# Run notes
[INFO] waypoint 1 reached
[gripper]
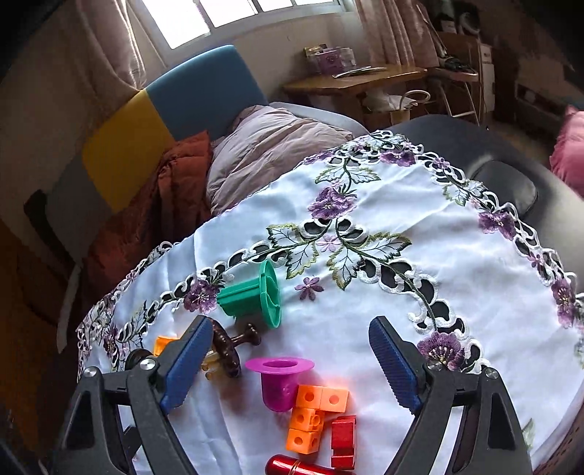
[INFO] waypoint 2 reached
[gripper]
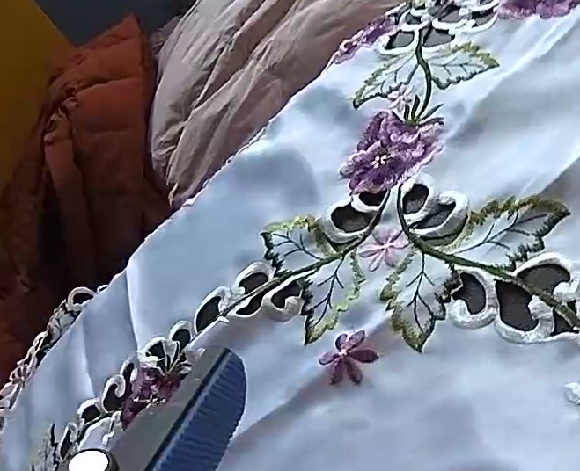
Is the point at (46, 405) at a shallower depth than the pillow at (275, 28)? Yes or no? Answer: yes
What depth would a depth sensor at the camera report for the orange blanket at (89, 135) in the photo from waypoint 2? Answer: 59.9 cm
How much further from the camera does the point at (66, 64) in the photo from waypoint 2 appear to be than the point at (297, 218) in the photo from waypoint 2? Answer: 35.0 cm
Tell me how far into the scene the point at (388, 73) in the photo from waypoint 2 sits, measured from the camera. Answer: 35.0 cm
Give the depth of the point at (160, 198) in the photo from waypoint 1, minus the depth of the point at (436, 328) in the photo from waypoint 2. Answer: 26.3 cm
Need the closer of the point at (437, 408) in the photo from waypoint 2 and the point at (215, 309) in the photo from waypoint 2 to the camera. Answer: the point at (437, 408) in the photo from waypoint 2
